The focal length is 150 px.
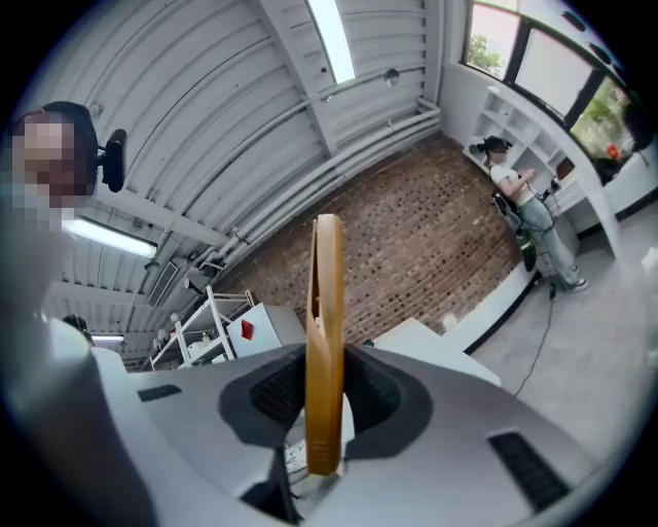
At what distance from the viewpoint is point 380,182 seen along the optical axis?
1.89 meters

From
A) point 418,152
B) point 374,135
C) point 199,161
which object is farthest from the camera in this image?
point 418,152

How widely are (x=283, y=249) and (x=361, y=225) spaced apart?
3.563 feet

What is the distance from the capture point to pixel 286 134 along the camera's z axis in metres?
1.41

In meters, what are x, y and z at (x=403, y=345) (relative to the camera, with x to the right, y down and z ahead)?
(0.455, 0.484, 0.847)

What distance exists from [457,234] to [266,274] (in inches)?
97.83

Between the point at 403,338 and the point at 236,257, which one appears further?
the point at 236,257

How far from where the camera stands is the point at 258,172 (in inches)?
64.42

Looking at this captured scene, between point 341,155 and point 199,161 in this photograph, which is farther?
point 341,155

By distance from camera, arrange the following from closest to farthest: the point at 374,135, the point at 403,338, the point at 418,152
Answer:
the point at 403,338
the point at 374,135
the point at 418,152

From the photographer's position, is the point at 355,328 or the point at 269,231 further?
the point at 269,231

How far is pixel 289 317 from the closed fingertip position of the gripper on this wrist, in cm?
161.5

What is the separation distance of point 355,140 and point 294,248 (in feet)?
5.79

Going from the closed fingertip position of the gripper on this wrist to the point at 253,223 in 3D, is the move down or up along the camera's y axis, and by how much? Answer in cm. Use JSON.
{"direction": "up", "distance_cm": 58.1}

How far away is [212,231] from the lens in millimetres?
1851

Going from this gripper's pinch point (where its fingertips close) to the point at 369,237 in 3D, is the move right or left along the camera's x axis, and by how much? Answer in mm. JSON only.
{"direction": "right", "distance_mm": 480}

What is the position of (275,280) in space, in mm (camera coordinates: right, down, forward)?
(-734, 185, 2022)

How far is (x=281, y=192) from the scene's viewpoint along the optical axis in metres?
1.96

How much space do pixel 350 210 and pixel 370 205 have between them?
0.27 metres

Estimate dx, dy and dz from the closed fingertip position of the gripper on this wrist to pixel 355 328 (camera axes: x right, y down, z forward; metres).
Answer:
(0.287, 0.628, 1.521)

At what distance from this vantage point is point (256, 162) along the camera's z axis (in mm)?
1507

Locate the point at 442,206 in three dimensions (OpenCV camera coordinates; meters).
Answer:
(1.399, -0.748, 1.609)

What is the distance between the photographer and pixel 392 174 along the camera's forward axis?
1870 mm

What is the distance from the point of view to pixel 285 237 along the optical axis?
2114 millimetres

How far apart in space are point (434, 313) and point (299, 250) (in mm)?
1755

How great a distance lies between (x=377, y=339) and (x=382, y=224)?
1270mm

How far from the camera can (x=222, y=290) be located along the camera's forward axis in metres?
2.27
